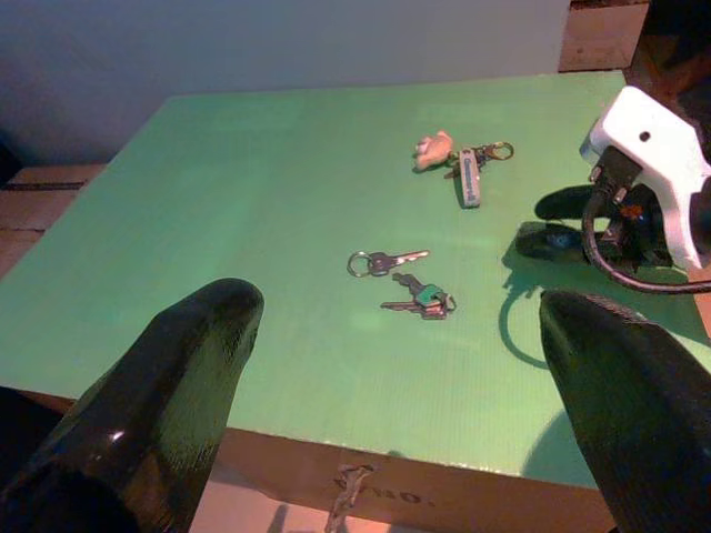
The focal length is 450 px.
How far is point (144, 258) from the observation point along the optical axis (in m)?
0.44

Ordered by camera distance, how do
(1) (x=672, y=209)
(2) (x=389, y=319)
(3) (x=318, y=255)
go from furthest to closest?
(3) (x=318, y=255), (2) (x=389, y=319), (1) (x=672, y=209)

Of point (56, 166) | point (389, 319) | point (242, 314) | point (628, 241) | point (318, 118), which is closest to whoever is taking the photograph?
point (242, 314)

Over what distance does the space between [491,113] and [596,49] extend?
617 mm

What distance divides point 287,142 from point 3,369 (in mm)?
349

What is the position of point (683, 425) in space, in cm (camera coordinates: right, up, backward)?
(4.3, -2.1, -6.0)

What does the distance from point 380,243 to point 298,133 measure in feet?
0.69

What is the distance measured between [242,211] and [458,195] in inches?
8.47

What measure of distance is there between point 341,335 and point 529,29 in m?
0.41

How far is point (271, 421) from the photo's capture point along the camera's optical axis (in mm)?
316

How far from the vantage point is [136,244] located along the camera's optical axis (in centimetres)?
45.1

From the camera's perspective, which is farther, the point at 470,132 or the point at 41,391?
the point at 470,132

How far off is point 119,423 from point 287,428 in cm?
27.2

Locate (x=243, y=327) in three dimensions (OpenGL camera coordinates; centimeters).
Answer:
(-2.4, -1.2, -9.3)

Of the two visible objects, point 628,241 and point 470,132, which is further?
point 470,132

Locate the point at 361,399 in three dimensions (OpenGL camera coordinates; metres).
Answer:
(0.001, -0.091, -0.318)

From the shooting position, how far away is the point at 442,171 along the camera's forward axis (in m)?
0.45

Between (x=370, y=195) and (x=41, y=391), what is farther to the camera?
(x=370, y=195)

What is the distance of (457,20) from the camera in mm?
502

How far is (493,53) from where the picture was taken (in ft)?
1.72

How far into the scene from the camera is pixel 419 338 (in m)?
0.34

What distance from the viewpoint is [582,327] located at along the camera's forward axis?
0.09m

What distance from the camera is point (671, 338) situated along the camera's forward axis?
74 mm
